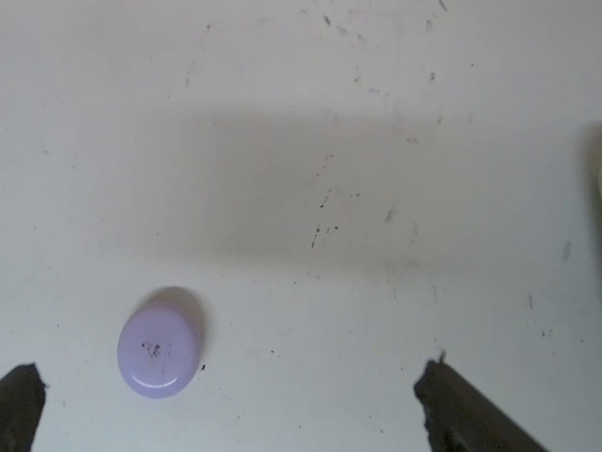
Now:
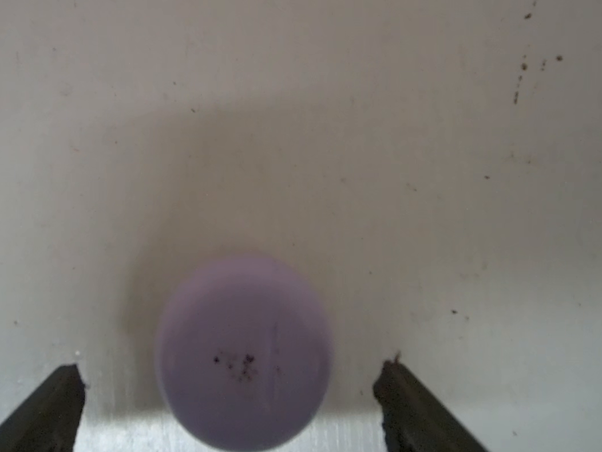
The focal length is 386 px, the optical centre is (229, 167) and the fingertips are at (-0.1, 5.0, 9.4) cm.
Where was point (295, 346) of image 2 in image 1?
[179, 343]
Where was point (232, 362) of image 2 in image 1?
[149, 347]
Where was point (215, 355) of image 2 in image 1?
[143, 342]
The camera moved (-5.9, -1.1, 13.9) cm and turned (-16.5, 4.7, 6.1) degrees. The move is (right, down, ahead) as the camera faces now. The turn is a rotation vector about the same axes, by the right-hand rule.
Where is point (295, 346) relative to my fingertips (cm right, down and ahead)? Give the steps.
In image 1: (179, 343)
Lens distortion: small
Without the rotation = (179, 343) rotated by (16.5, -4.7, -6.1) degrees = (164, 228)
Shift in x = 164 − 295 = -131 px
Pixels from centre = 164 − 229 = -65 px
Depth = (focal length × move right − pixels from centre × move ahead) ÷ shift = (386 × (-5.9) − (-65) × 13.9) ÷ (-131) = (-2277.4 − (-903.5)) ÷ (-131) = -1373.9 ÷ (-131) = 10.5 cm
Right of the camera ≈ 1.8 cm
Down from the camera ≈ 4.6 cm
From the fingertips = (right, down, depth) − fingertips = (1.8, 4.6, 10.5) − (-0.1, 5.0, 9.4) = (1.9, -0.4, 1.1) cm
Is that point where the fingertips would close? maybe
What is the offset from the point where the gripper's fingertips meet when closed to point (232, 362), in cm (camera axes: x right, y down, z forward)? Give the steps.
In image 1: (149, 347)
Lens distortion: small
Without the rotation = (149, 347) rotated by (16.5, -4.7, -6.1) degrees = (136, 235)
Shift in y = 235 − 362 = -127 px
Pixels from centre = 235 − 167 = 68 px
Depth = (focal length × move down − pixels from centre × move ahead) ÷ shift = (386 × (-1.1) − 68 × 13.9) ÷ (-127) = (-424.6 − 945.2) ÷ (-127) = -1369.8 ÷ (-127) = 10.8 cm
Right of the camera ≈ 0.1 cm
Down from the camera ≈ 5.1 cm
From the fingertips = (right, down, depth) − fingertips = (0.1, 5.1, 10.8) − (-0.1, 5.0, 9.4) = (0.2, 0.1, 1.4) cm
Is that point where the fingertips would close? maybe
